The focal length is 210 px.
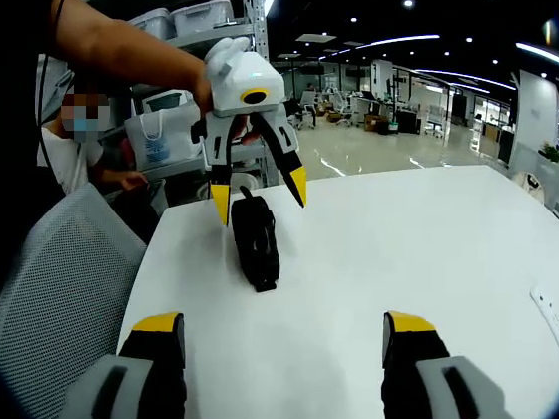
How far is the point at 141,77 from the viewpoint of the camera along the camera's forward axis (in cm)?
21.8

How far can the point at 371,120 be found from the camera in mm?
3915

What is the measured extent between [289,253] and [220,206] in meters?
0.113

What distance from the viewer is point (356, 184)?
0.439 meters

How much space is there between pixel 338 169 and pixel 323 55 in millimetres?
4346

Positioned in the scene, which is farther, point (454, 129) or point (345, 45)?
point (345, 45)

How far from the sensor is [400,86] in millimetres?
4063

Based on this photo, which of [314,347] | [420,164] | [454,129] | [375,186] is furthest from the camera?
[454,129]

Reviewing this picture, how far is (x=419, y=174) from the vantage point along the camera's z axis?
0.476 meters

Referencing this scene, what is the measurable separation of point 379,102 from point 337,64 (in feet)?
6.145

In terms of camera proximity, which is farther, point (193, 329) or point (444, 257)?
point (444, 257)

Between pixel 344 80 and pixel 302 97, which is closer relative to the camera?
pixel 302 97

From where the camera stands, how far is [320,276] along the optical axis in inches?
9.56

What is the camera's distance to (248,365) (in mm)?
155

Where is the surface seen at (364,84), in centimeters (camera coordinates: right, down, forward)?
(231.2, -348.0, 473.2)

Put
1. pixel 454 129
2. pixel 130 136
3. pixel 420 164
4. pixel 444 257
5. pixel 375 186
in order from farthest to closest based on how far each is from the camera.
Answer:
pixel 454 129 → pixel 420 164 → pixel 130 136 → pixel 375 186 → pixel 444 257

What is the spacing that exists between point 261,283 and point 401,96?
5761mm

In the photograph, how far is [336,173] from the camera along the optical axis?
7.911ft

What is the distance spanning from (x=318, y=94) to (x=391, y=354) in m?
5.485

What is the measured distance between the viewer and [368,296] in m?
0.208

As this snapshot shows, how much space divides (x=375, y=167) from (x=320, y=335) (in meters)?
2.702

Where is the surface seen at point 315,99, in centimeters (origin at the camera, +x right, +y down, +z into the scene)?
(88.4, -274.8, 468.3)

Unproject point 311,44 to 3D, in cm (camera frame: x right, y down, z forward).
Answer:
(84.5, -454.6, 443.4)
